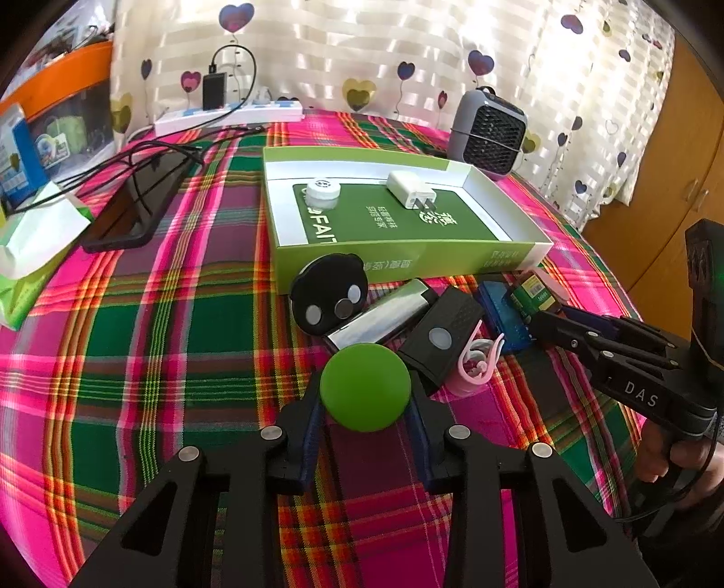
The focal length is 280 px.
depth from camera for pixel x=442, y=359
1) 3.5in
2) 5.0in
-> 2) 5.0in
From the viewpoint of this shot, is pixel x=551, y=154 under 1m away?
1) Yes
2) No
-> 1) Yes
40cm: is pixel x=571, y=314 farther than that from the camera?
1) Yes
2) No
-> 2) No
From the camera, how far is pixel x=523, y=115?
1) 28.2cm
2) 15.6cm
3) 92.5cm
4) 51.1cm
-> 1) 28.2cm
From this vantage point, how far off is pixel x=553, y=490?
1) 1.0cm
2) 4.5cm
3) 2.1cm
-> 2) 4.5cm
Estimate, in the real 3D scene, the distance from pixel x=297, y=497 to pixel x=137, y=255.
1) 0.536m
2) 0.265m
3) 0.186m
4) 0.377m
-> 3) 0.186m
